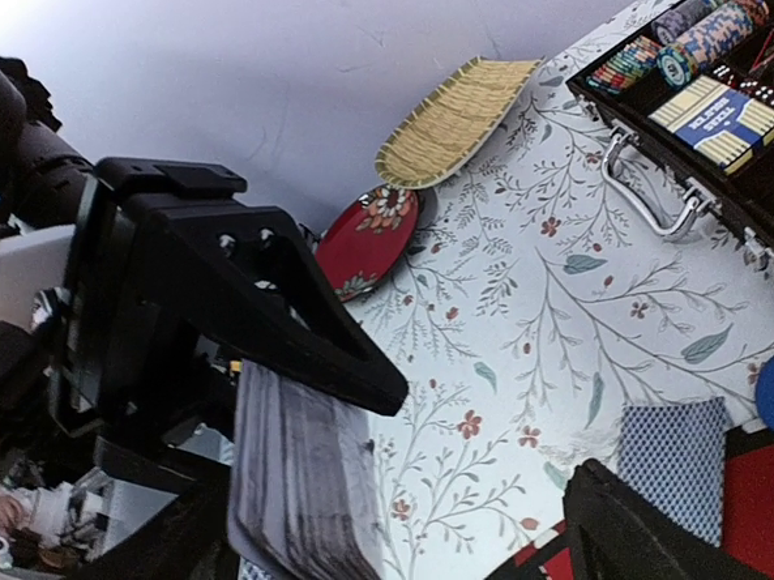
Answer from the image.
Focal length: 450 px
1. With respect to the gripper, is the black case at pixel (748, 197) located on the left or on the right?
right
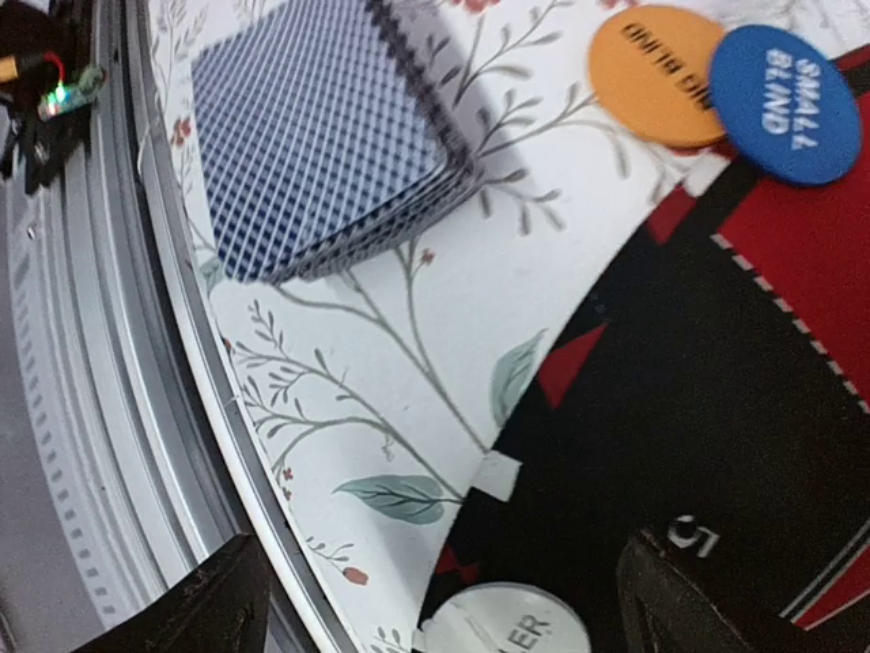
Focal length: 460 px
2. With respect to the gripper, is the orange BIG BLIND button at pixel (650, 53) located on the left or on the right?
right
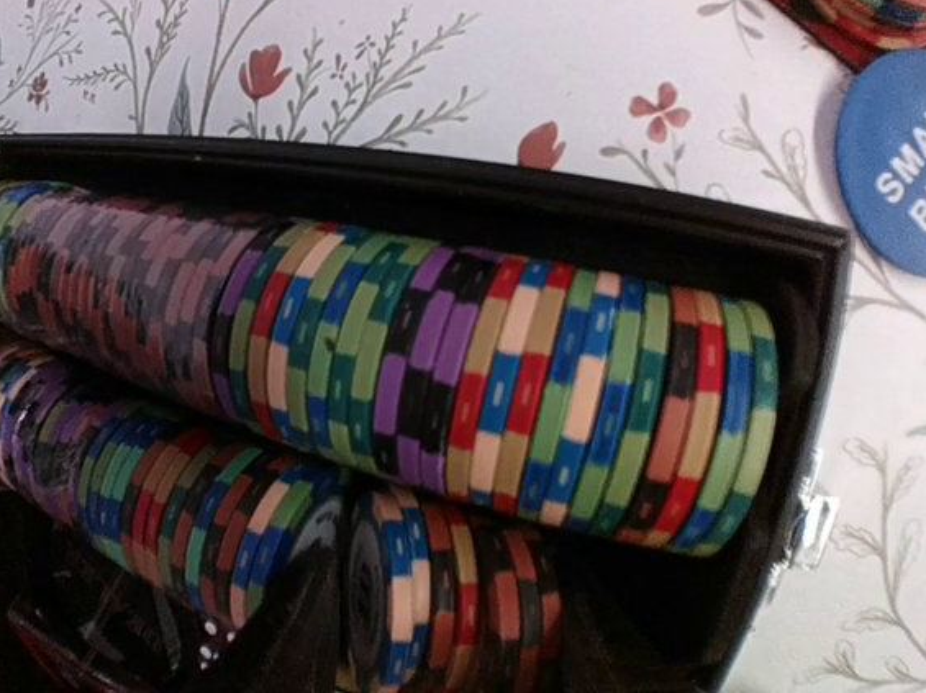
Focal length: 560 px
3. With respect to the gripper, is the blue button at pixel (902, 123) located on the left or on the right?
right
